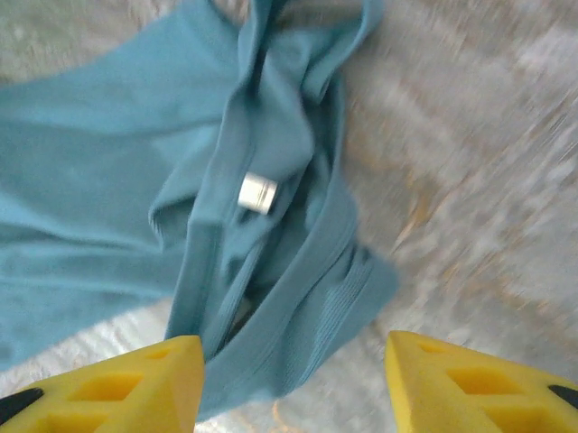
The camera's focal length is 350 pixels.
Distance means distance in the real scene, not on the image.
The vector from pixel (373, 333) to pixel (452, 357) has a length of 0.127 m.
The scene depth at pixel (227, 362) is 0.168 m.
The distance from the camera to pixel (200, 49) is 0.231 m.
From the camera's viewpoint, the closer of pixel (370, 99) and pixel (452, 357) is pixel (452, 357).
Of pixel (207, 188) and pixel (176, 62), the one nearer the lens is pixel (207, 188).
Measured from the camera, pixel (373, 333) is 0.195 m away.
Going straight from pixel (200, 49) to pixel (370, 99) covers 0.116 m.
